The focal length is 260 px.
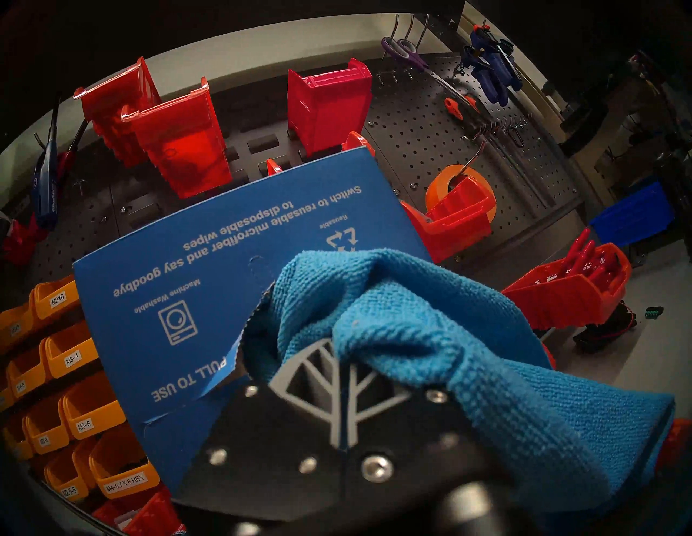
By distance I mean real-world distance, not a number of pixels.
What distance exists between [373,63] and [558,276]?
574 millimetres

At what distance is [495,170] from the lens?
1.675ft

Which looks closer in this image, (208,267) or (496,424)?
(496,424)

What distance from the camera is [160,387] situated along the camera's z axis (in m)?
0.110

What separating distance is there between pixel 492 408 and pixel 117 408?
1.146ft

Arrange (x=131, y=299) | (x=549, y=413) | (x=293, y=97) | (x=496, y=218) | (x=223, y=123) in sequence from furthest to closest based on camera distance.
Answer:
(x=496, y=218)
(x=223, y=123)
(x=293, y=97)
(x=131, y=299)
(x=549, y=413)

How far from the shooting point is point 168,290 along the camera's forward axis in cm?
12.0

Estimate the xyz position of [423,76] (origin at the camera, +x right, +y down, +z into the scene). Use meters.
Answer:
(0.184, -0.449, 0.560)

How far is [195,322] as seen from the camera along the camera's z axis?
119mm

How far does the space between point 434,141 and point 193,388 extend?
1.834 ft

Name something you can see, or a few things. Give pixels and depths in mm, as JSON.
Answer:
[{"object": "towel", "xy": [411, 318], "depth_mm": 87}]

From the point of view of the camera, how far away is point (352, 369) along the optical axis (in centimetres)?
8.5

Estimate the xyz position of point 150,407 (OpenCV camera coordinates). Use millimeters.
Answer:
(-91, 65, 107)

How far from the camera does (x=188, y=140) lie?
27.8cm

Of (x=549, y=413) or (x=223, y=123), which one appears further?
(x=223, y=123)

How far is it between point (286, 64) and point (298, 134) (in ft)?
1.351

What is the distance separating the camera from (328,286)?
99 mm

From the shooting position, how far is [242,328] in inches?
4.85
